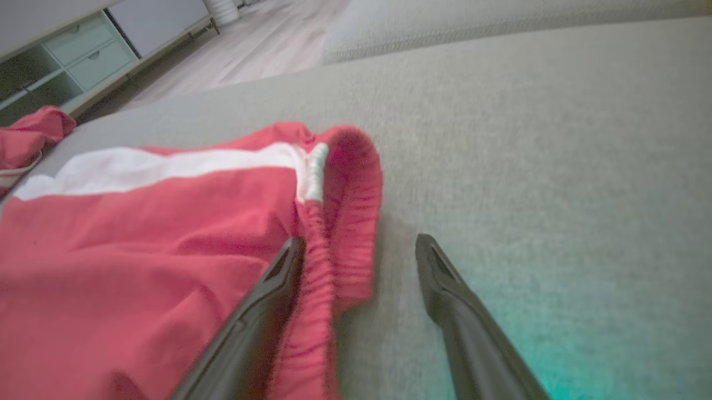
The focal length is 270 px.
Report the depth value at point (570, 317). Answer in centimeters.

Point (570, 317) sits about 8.2 cm away.

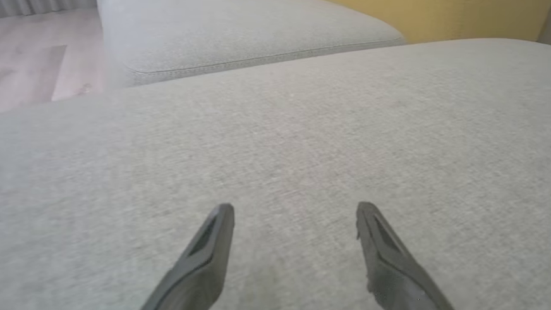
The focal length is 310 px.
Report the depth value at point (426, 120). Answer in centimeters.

Point (426, 120) sits about 19.2 cm away.

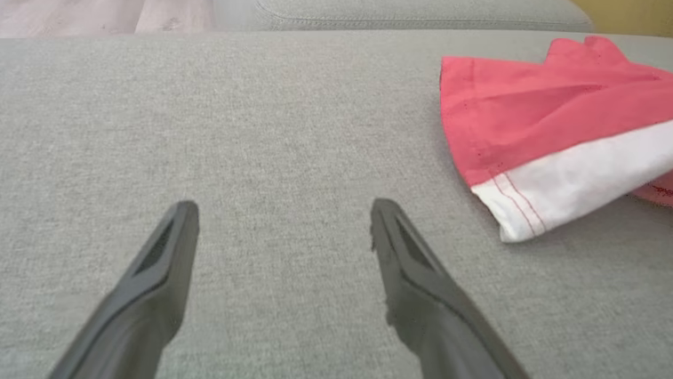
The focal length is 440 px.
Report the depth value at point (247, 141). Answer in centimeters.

Point (247, 141) sits about 22.4 cm away.

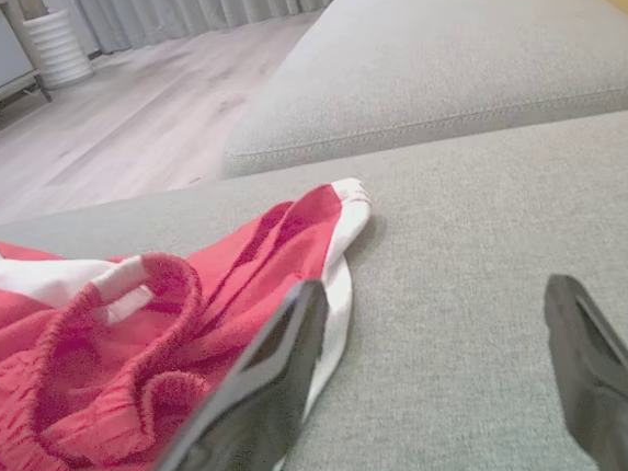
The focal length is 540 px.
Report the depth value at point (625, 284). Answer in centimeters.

Point (625, 284) sits about 20.5 cm away.

